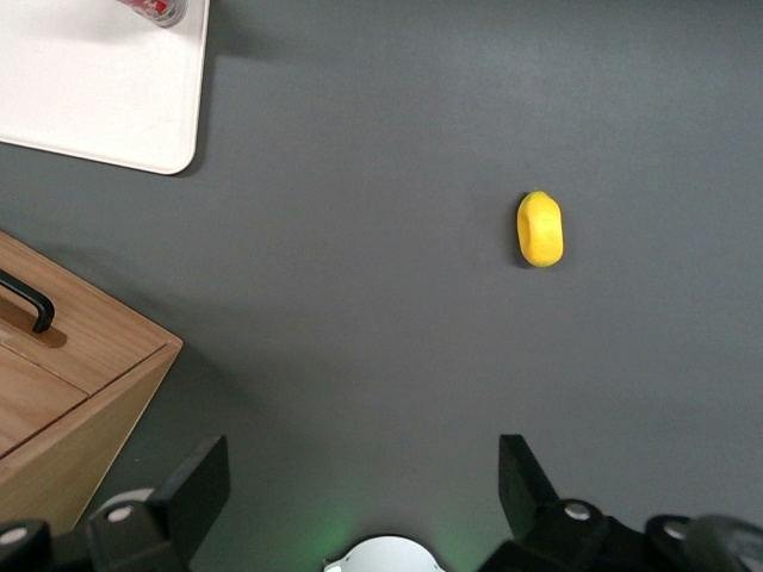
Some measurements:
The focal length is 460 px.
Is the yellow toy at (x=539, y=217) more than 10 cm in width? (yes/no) no
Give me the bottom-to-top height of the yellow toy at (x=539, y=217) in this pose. 5.1 cm
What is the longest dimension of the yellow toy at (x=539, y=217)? 8.5 cm
